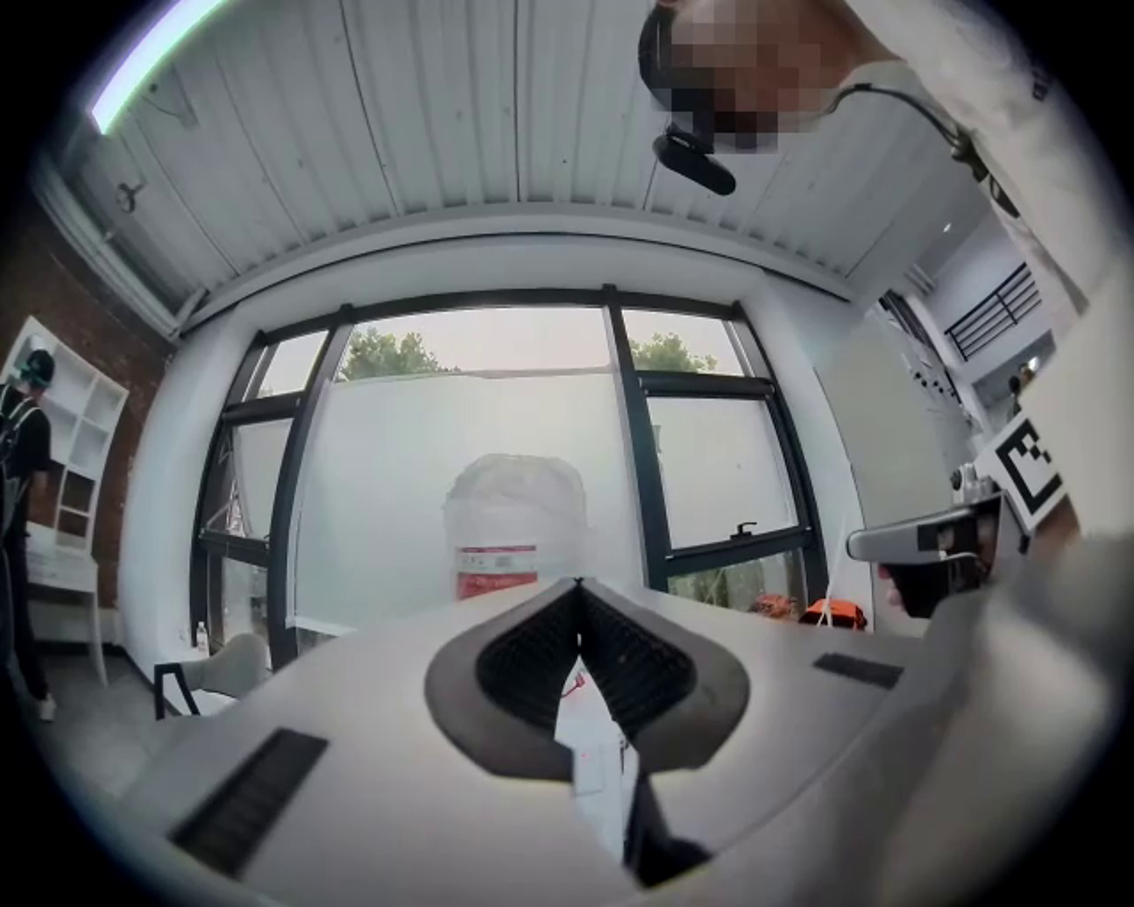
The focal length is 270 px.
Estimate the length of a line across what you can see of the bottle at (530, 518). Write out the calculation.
True span ≈ 25.3 cm
Opposite edges: (444, 530), (585, 511)
Apparent span = √((585 − 444)² + (530 − 511)²) = 142 px
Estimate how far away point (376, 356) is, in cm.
125.6
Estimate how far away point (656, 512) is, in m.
1.003
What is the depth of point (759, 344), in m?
1.371
